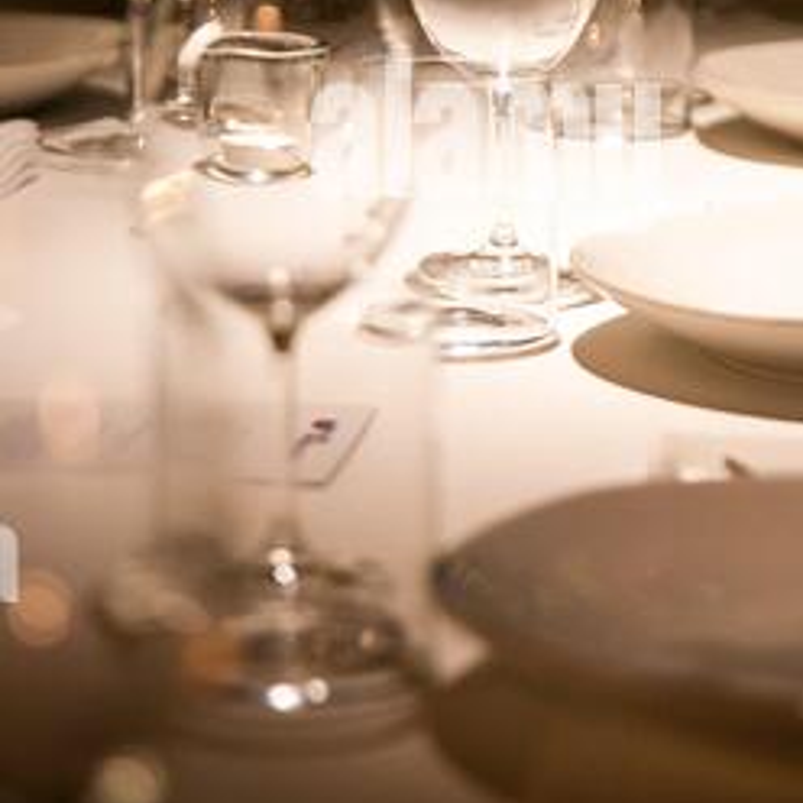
**Question:** Range to the spot at pixel [539, 451] in meters? Leave out the unit.
**Answer:** 1.31

**Question:** What's the distance to the glass stem at [286, 451] from the camera position in meters? Leave out the unit.
**Answer:** 1.15

**Question:** Tell me if the water glass at [260, 105] is nearer to the camera than 1 metre. Yes or no?
**Answer:** no

**Question:** Measure the straight-line distance from the water glass at [260, 105] to the glass stem at [286, 451]. Use meters. Leave out the unit.
**Answer:** 0.24

**Question:** Calculate the distance from the spot at pixel [616, 134] to the spot at pixel [283, 681]. Use meters. Leave out the unit.
**Answer:** 0.77

**Question:** What distance is the spot at pixel [283, 681] from the camera at in meters? Leave out the unit.
**Answer:** 1.11

**Question:** The spot at pixel [616, 134] nearer to the lens than the spot at pixel [620, 675]? Yes or no?
**Answer:** no

